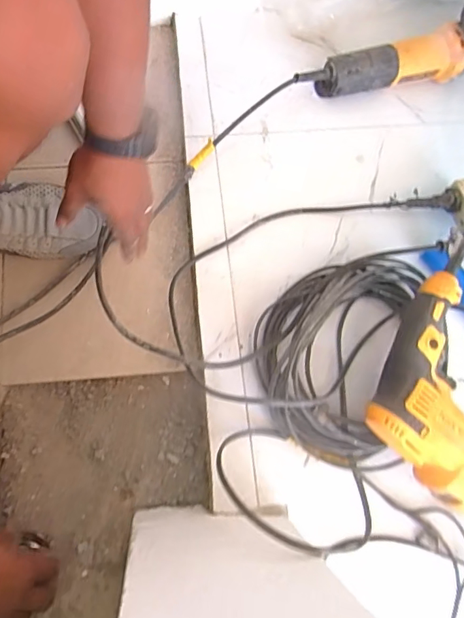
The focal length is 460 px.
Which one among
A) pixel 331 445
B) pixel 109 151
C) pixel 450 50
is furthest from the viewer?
pixel 450 50

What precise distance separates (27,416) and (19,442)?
0.032 m

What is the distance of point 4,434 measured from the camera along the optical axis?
1.970ft

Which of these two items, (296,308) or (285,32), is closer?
(296,308)

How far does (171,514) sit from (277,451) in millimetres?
144

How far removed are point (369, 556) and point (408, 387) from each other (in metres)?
0.216

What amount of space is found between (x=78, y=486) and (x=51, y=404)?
0.354 ft

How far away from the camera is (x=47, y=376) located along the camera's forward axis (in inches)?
23.41

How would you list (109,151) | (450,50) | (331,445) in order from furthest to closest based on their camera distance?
(450,50)
(331,445)
(109,151)

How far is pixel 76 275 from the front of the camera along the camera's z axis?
607mm

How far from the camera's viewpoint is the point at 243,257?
2.041 ft

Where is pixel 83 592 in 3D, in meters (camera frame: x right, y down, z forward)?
(-0.183, 0.340, 0.601)

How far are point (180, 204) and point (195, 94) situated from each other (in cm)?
17.2

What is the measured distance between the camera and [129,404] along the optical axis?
0.627 metres

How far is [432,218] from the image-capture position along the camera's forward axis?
66.9cm

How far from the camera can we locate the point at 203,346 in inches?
23.92

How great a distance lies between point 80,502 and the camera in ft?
2.002

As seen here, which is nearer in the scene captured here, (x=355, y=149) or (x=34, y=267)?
(x=34, y=267)

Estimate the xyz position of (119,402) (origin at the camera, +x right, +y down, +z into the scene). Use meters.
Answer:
(-0.151, 0.121, 0.625)

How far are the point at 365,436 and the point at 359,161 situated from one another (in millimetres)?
371

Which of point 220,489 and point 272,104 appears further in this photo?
point 272,104

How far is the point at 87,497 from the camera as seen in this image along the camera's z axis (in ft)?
2.011

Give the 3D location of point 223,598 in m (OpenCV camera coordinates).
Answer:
(-0.009, 0.216, 0.387)
